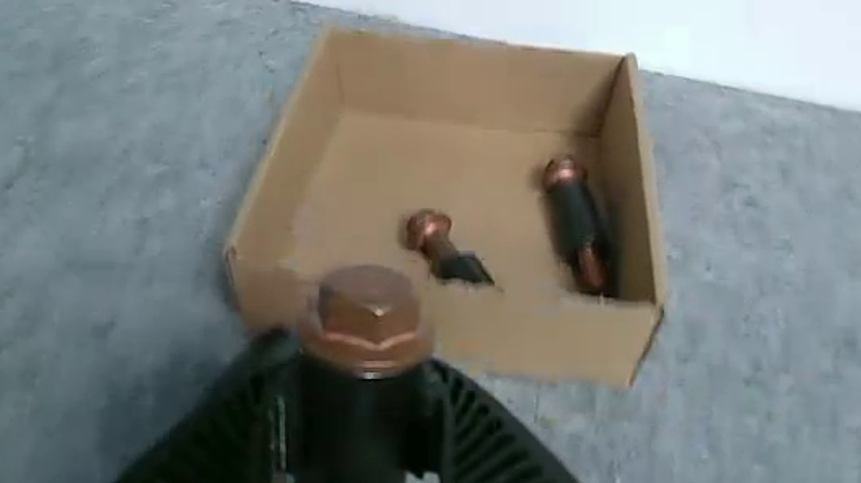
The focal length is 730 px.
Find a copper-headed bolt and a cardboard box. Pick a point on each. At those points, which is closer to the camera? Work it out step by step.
Copper-headed bolt: pixel (362, 324), depth ≈ 11.0 cm
Cardboard box: pixel (401, 124), depth ≈ 38.4 cm
Compare the depths: 11.0 < 38.4
Closer: copper-headed bolt
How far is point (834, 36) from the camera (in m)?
0.383
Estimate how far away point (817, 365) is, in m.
0.286
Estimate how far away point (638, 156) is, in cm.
29.5
